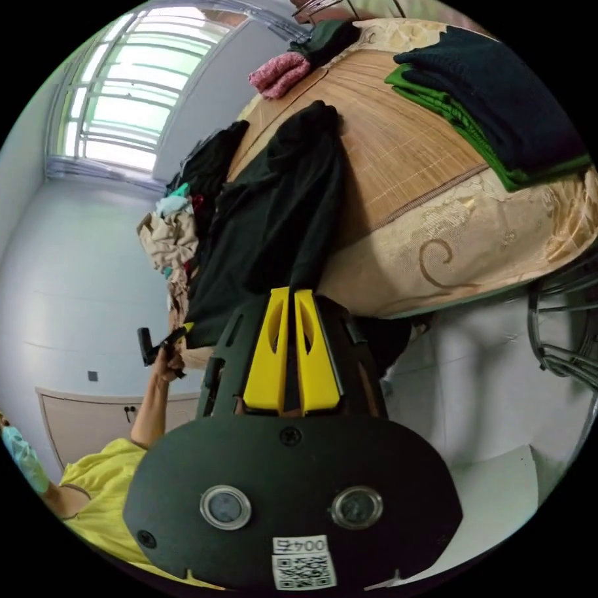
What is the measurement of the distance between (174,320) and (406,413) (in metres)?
1.68

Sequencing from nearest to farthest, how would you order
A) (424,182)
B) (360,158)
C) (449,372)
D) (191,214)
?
(424,182) < (360,158) < (449,372) < (191,214)

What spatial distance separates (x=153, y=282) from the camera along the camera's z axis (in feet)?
6.51

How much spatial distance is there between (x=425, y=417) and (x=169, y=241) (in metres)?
1.62

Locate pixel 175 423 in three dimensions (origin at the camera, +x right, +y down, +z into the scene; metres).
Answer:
(-1.432, 1.471, 1.552)

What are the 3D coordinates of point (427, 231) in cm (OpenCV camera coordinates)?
(18.2, -9.3, 21.2)

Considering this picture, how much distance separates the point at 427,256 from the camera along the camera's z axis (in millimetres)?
220

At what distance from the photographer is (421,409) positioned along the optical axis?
63.0cm

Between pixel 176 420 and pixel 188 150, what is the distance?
354.7cm

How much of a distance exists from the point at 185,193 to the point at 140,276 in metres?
1.81

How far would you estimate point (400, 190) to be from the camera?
0.24 m

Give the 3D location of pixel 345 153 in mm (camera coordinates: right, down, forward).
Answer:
(105, -315, 318)

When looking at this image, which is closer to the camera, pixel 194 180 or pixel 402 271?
pixel 402 271

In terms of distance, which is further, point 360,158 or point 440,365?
point 440,365

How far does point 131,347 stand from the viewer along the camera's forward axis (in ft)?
5.11

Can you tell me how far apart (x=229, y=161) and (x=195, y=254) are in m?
0.62

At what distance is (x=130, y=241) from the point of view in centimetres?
185.0

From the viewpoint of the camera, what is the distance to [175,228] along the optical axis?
0.84 meters

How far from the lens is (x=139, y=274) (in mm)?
1862

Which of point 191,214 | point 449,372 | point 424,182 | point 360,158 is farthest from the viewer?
point 191,214

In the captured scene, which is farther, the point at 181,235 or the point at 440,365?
the point at 181,235

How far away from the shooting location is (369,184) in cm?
27.6

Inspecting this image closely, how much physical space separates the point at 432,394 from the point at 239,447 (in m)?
0.91
